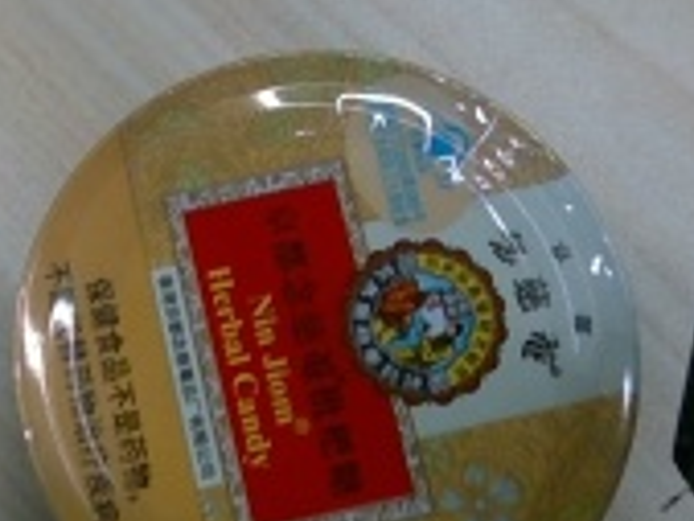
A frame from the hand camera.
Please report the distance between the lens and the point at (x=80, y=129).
From the viewpoint of this photo, the point at (x=80, y=129) is 124 millimetres away.
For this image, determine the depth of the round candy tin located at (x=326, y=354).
Looking through the camera, the round candy tin located at (x=326, y=354) is about 99 millimetres away.
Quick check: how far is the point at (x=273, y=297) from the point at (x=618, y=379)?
In the real scene, the point at (x=273, y=297) and the point at (x=618, y=379) are separated by 39 millimetres, point to point.
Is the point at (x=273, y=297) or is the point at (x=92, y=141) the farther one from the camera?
Of the point at (x=273, y=297) and the point at (x=92, y=141), the camera is farther from the point at (x=92, y=141).
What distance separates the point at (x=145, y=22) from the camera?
In camera coordinates, the point at (x=145, y=22) has a depth of 128 millimetres.
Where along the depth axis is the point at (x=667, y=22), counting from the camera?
The point at (x=667, y=22) is at a depth of 139 millimetres.
